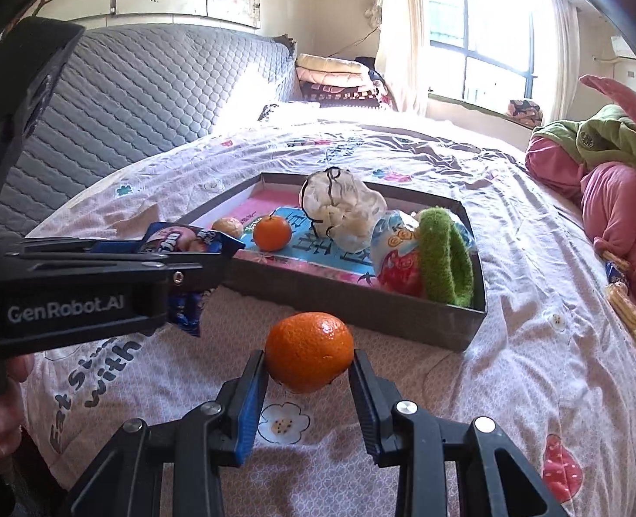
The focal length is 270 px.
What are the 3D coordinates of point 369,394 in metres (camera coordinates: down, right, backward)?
(0.045, 0.017, -0.079)

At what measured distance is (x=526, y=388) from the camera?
0.436 ft

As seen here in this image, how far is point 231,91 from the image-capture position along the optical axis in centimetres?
103.3

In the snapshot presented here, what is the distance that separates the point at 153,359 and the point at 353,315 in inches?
6.10

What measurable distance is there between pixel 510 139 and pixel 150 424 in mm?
3189

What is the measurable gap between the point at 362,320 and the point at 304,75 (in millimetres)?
1994

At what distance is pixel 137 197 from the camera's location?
407mm

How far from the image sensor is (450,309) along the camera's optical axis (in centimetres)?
15.3

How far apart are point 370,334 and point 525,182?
0.61 metres

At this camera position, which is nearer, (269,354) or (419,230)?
(269,354)

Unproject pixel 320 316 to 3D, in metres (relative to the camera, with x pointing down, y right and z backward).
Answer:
(0.024, 0.001, -0.110)

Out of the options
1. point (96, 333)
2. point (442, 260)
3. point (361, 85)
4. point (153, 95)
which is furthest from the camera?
point (361, 85)

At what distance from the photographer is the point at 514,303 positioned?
0.666 ft

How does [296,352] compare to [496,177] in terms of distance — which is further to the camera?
[496,177]

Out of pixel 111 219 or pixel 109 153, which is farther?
pixel 109 153

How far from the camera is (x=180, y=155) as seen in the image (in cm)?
62.0

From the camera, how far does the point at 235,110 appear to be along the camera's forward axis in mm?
1088

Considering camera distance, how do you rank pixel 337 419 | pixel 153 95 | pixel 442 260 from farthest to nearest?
pixel 153 95
pixel 442 260
pixel 337 419

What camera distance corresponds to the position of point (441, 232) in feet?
0.54

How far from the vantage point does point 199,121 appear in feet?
2.93

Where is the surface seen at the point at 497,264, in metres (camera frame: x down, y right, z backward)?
(0.001, 0.203, -0.254)

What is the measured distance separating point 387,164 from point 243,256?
396 millimetres

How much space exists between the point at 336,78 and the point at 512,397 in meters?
2.01
